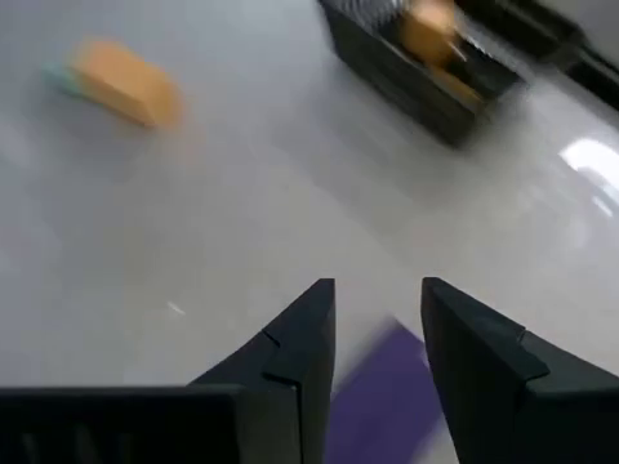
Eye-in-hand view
Along the camera's viewing axis, the surface at x=200, y=337 is 8.9 inches out.
Along the camera's viewing axis, the surface at x=10, y=275 is 9.8 inches out.
Along the camera's viewing axis, the surface at x=335, y=160 is 10.7 inches out.
Along the camera's viewing axis, the surface at x=138, y=175 is 10.8 inches out.
Along the camera's viewing axis, the surface at x=574, y=321 is 8.5 inches out.
Along the camera's viewing axis, the surface at x=62, y=320 is 9.2 inches out.
From where the picture was taken, the surface at x=130, y=174 is about 10.8 inches away.
The straight-line distance between the surface at x=10, y=275 and the surface at x=62, y=320 is 1.7 inches.
